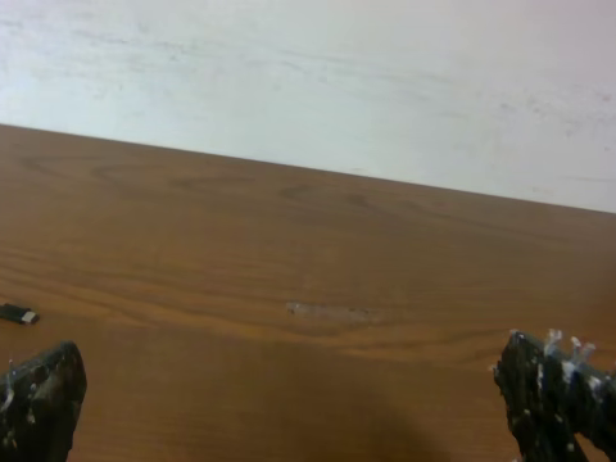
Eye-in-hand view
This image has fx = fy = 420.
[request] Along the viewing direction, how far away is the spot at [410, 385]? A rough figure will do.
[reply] 0.31m.
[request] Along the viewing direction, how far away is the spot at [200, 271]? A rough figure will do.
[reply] 0.37m.
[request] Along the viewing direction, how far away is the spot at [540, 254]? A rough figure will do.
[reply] 0.51m.
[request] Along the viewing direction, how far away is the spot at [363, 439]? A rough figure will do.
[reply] 0.27m.
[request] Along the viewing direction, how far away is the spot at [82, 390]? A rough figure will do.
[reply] 0.09m.
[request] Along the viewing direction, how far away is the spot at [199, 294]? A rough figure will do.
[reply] 0.35m.
